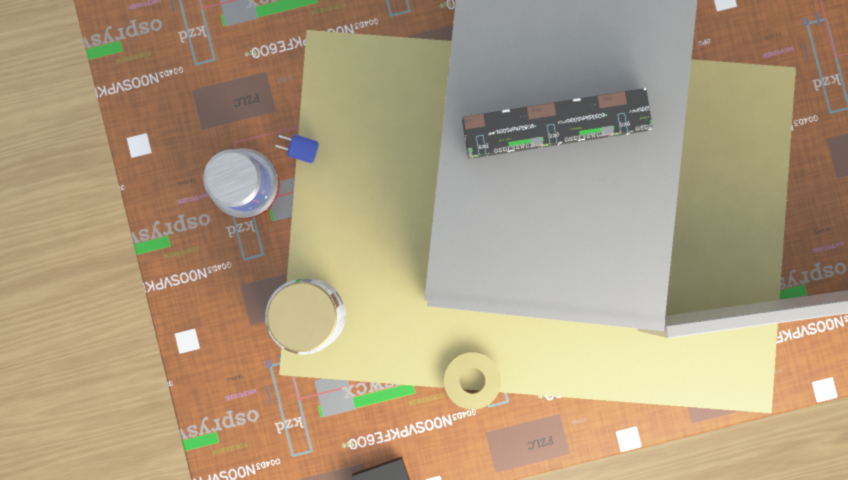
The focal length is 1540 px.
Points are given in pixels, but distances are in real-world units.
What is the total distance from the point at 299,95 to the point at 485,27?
13.05 inches

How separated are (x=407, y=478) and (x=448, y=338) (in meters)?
0.179

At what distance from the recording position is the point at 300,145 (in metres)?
1.889

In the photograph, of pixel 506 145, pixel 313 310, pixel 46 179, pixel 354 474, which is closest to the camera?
pixel 506 145

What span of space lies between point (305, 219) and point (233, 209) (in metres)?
0.092

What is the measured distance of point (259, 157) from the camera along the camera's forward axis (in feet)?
6.166

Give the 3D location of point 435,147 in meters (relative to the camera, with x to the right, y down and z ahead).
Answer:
(0.014, -0.115, 1.913)

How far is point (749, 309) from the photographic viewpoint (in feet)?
5.801

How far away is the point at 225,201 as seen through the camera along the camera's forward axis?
1756 mm

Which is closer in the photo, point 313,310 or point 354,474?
point 313,310

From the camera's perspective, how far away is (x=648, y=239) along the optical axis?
167.0 cm

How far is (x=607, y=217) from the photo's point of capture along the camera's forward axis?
167.0cm

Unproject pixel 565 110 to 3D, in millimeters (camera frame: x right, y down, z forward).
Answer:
(151, -138, 1636)

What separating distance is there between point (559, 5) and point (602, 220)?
23.9cm

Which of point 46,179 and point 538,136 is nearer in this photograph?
point 538,136

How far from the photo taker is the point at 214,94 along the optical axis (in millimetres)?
1916

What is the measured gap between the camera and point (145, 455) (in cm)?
284.7
